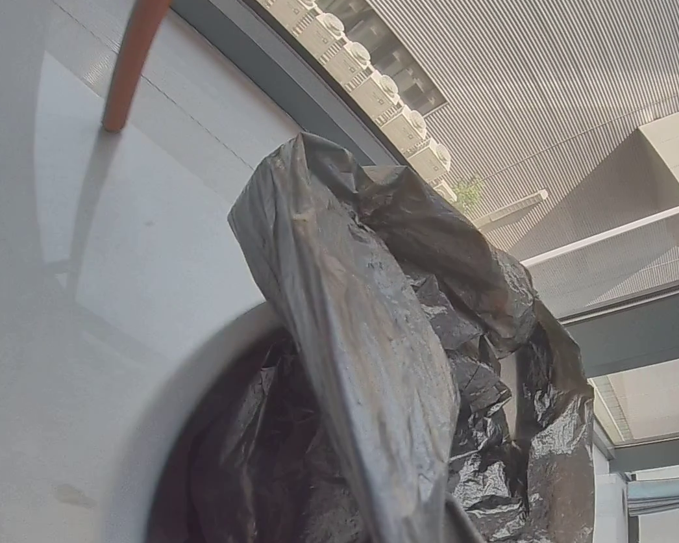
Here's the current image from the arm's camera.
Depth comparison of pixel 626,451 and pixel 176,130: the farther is pixel 626,451.
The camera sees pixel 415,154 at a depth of 23.3 inches.
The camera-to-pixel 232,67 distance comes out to 18.3 inches.
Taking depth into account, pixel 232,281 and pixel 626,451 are 88.0 inches apart.
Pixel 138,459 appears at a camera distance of 9.6 inches.
